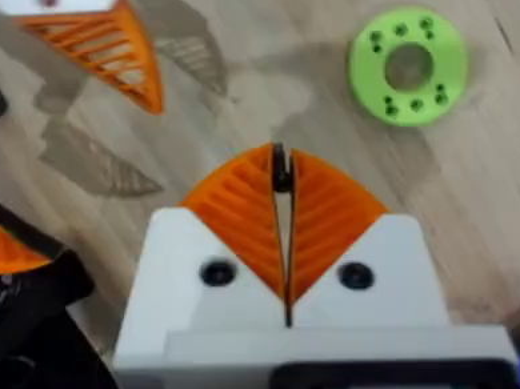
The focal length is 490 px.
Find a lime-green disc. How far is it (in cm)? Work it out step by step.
Position in the image: (408, 64)
Opposite edges: (366, 109), (450, 25)
Size in pixels = sqrt((450 - 366)^2 + (109 - 25)^2) = 119 px
Physical size: about 8.7 cm
Distance from the camera = focal length * physical size / size in pixels = 490 * 8.7 / 119 = 35.8 cm
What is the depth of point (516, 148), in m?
0.396
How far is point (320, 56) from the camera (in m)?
0.390
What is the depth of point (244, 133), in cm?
40.7
